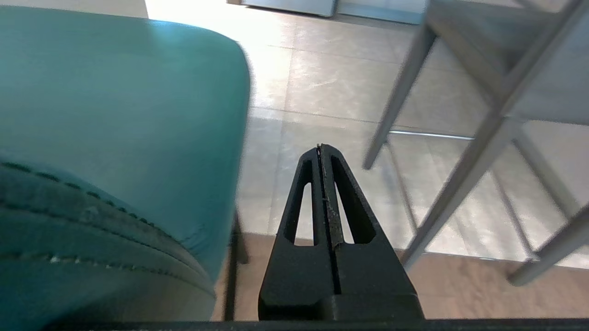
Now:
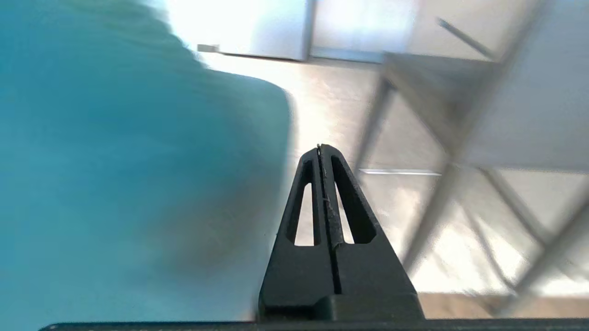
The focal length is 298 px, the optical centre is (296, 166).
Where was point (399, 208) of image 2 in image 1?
[423, 172]
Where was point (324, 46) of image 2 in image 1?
[354, 2]
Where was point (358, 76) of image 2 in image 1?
[388, 36]
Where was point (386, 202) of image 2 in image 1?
[410, 165]
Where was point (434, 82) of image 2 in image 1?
[486, 31]
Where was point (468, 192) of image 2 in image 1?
[494, 161]
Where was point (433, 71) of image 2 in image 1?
[484, 20]
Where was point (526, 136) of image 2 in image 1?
out of view
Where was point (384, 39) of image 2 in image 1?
out of view
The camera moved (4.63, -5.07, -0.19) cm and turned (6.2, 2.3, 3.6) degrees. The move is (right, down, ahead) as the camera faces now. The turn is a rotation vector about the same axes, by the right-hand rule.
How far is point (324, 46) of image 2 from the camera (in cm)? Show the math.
In image 1: (354, 2)
Lens distortion: small
With the camera's turn undone = (354, 2) rotated by (-6.2, -2.3, -3.6) degrees = (330, 40)
Parallax in x = 330 − 324 = 6 px, too small to triangulate
Depth ≈ 233.5 cm
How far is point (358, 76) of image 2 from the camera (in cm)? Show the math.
In image 1: (388, 36)
Lens distortion: small
With the camera's turn undone = (388, 36) rotated by (-6.2, -2.3, -3.6) degrees = (365, 69)
Parallax in x = 365 − 358 = 7 px, too small to triangulate
Depth ≈ 217.7 cm
